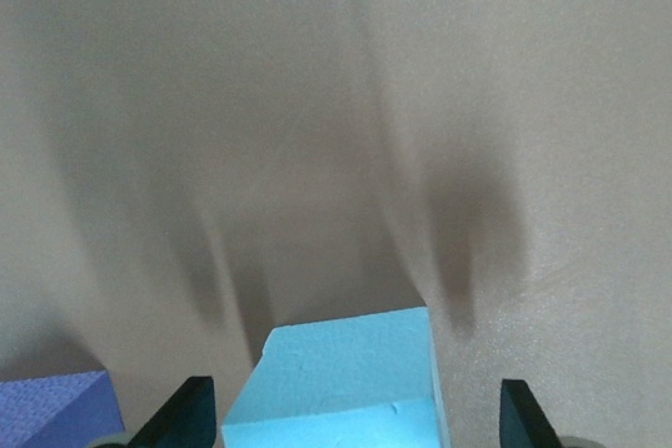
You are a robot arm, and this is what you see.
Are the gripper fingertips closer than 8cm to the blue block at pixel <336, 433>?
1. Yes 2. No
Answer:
1
